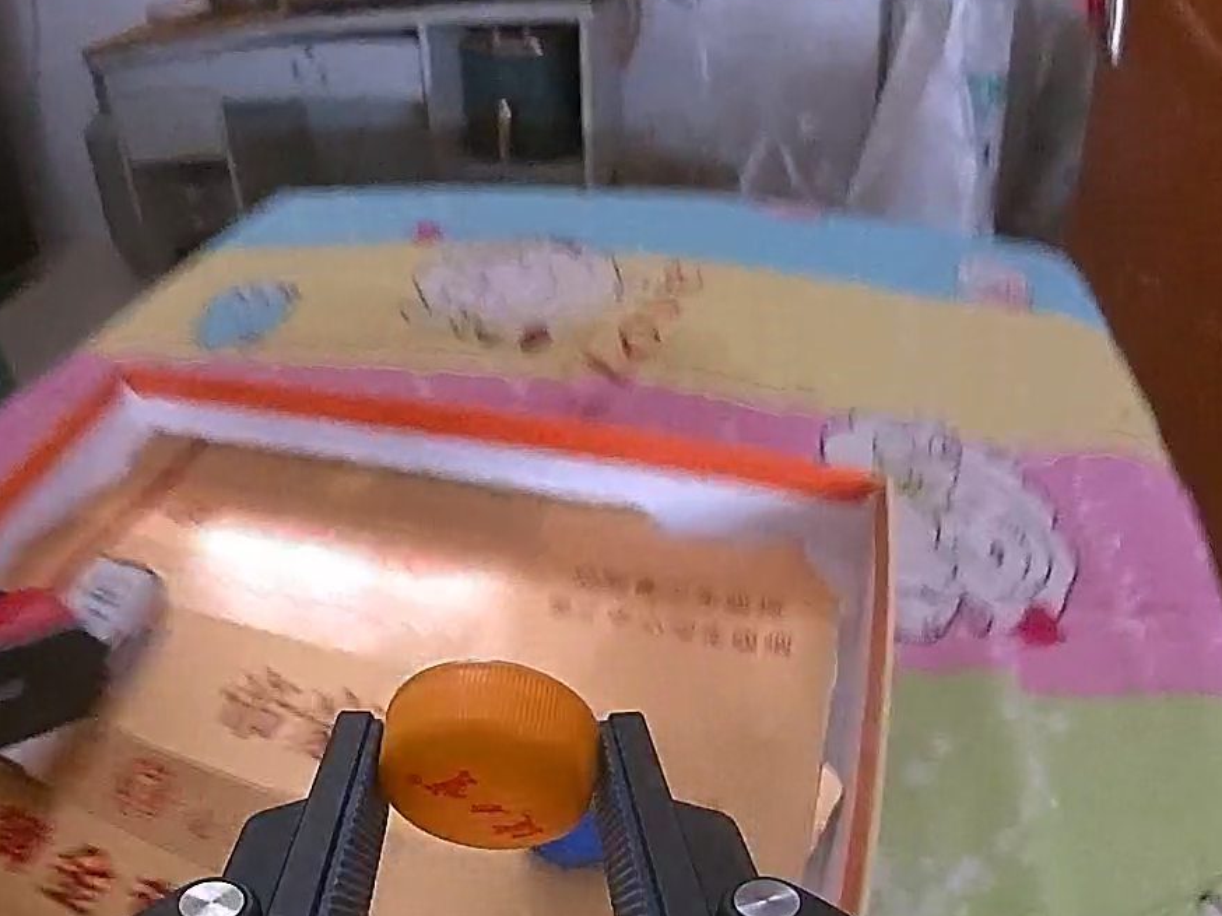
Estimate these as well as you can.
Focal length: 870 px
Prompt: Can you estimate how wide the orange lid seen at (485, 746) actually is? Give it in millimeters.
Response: About 28 millimeters

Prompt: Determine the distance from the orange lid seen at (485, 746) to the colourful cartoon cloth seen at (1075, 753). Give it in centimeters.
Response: About 20 centimeters

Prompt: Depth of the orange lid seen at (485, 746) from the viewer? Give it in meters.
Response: About 0.10 meters

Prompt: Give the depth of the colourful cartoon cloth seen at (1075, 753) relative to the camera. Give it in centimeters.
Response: About 20 centimeters

